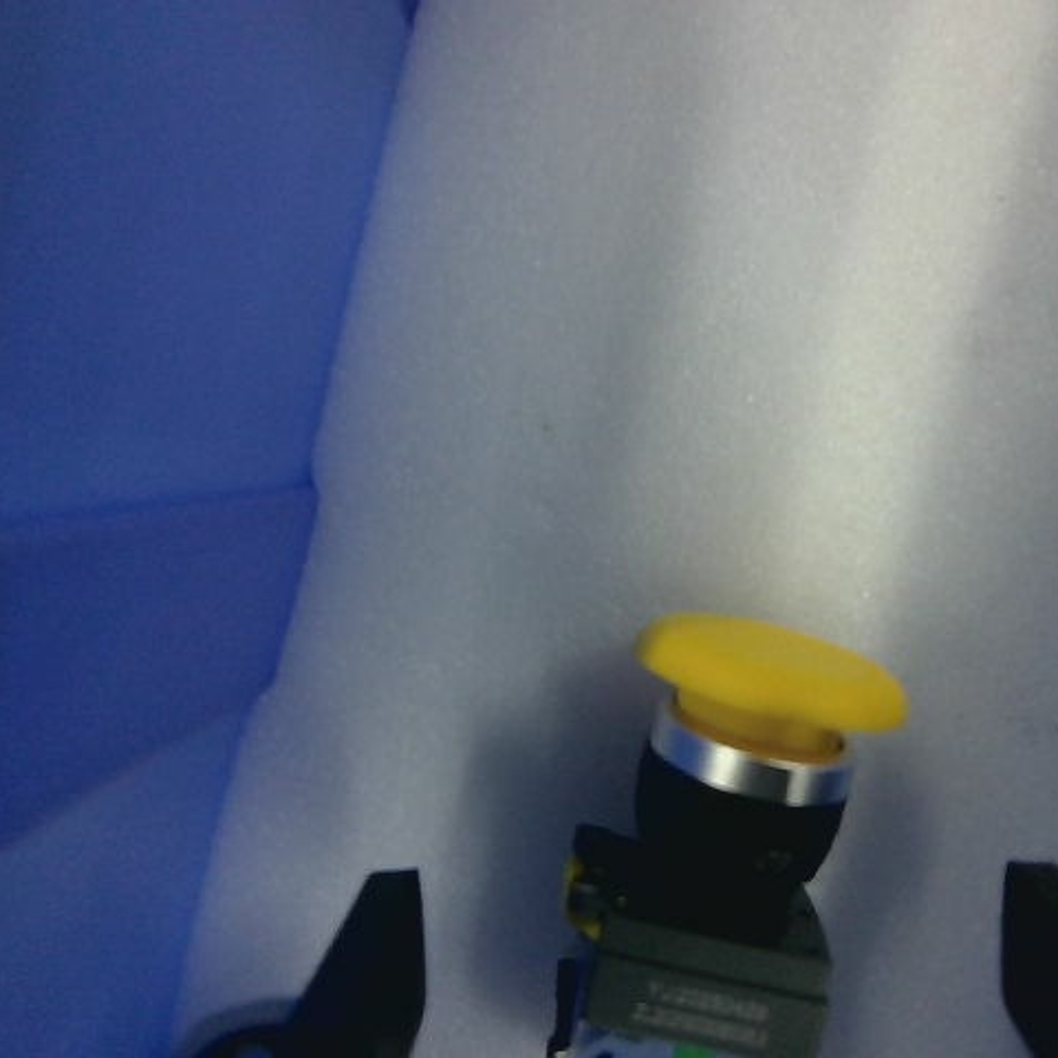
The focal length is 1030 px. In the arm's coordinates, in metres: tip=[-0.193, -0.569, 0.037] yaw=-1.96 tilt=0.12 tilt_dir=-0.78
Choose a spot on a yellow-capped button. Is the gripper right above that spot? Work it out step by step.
Yellow-capped button: pixel (763, 688)
Going straight down, the gripper lands at: (708, 898)
Error right in the image ≈ 0.008 m
Error up in the image ≈ 0.033 m
Image right, in the arm's axes = (cos(yaw), sin(yaw)) = (cos(-1.96), sin(-1.96)) = (-0.379, -0.925)
Image up, in the arm's axes = (-sin(yaw), cos(yaw)) = (0.925, -0.379)
Move = error right * image right + error up * image up = 0.008 * (-0.379, -0.925) + 0.033 * (0.925, -0.379) = (0.027, -0.020) m
New position = tip + move = (-0.193, -0.569) + (0.027, -0.020) = (-0.166, -0.589) m
Length of the move = sqrt(0.027^2 + (-0.020)^2) = 0.034 m
Lined up (within 0.02 m)? 0.034 >= 0.02, so no
